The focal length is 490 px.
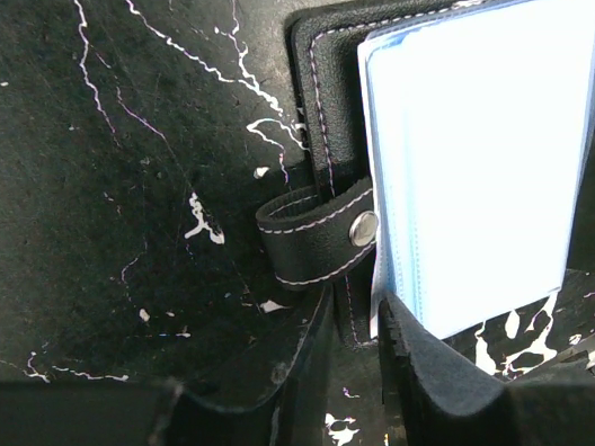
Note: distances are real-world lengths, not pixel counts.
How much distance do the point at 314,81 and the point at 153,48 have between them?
0.035 meters

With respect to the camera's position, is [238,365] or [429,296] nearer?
[238,365]

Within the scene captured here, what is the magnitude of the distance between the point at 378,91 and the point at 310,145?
0.023m

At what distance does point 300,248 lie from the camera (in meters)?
0.121

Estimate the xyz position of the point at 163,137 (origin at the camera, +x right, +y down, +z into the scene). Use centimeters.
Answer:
(-3.0, -1.9, 11.6)

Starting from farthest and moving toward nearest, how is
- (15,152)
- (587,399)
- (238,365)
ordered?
(15,152), (238,365), (587,399)

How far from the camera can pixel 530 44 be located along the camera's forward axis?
11.3 centimetres

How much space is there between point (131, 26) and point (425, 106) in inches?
2.56

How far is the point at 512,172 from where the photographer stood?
0.128 m

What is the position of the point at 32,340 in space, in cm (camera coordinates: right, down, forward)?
(-6.7, 3.0, 13.1)

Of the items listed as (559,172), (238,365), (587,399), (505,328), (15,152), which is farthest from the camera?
(505,328)

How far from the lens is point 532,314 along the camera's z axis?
0.598 ft

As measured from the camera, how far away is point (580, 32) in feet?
0.377

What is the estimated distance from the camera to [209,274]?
13.6 cm

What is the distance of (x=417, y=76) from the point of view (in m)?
0.109

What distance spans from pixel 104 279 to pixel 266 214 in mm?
44

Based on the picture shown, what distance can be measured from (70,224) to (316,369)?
0.067m

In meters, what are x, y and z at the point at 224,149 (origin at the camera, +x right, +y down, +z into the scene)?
(-0.017, -0.018, 0.121)

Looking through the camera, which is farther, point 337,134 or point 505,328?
point 505,328

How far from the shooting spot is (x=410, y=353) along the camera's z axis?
0.295 ft

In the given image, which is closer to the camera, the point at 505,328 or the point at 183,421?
the point at 183,421

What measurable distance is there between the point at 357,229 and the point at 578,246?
80mm

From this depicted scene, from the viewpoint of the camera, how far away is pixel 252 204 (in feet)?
0.424
